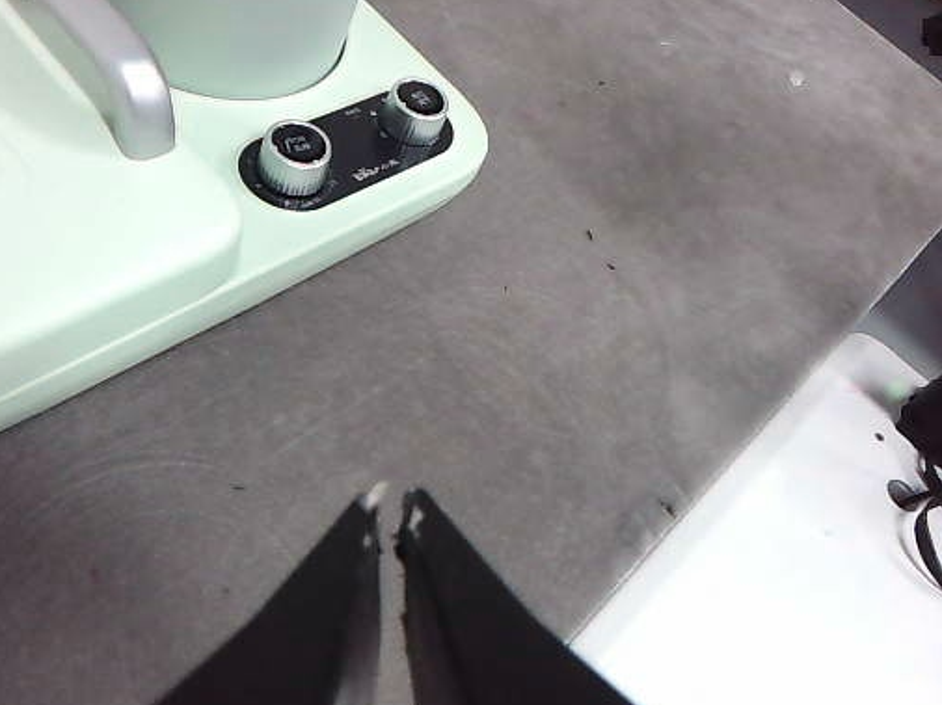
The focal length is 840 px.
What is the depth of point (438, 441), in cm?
42.1
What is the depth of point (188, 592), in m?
0.34
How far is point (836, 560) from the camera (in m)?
0.45
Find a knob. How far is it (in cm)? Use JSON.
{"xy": [296, 149], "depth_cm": 40.4}
